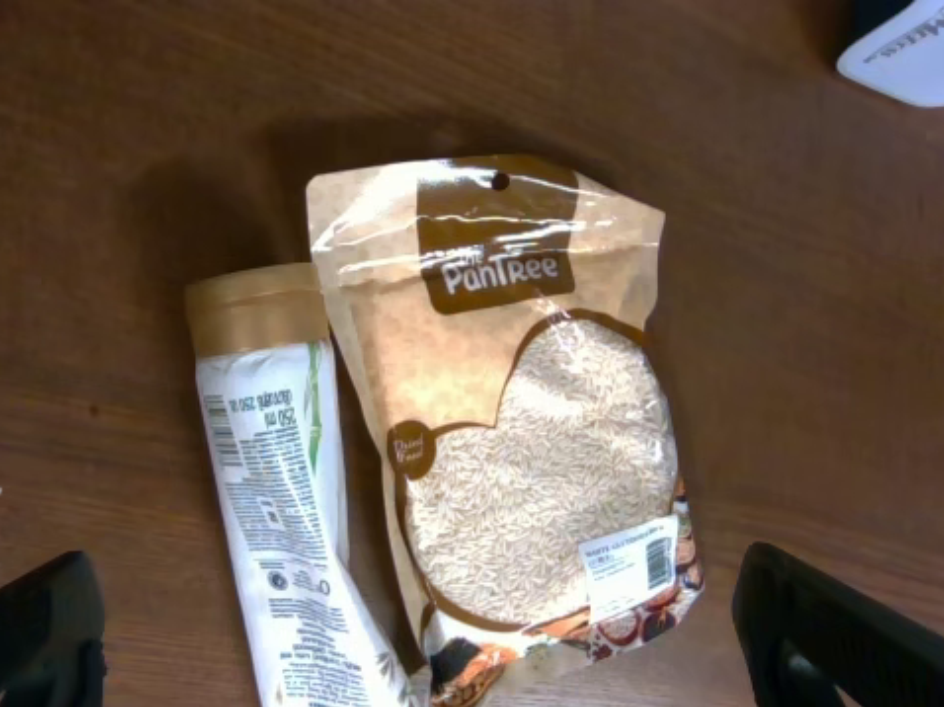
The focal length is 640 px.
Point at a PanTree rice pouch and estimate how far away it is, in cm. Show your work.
Location: (484, 255)
Opposite edges: (467, 158), (599, 658)
Apparent size = sqrt((599 - 467)^2 + (658 - 158)^2) = 517 px
Physical size ≈ 22.3 cm
Depth = focal length * physical size / apparent size = 640 * 22.3 / 517 = 27.6 cm
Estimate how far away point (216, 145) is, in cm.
25.3
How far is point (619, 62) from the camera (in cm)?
31.1
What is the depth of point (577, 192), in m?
0.271
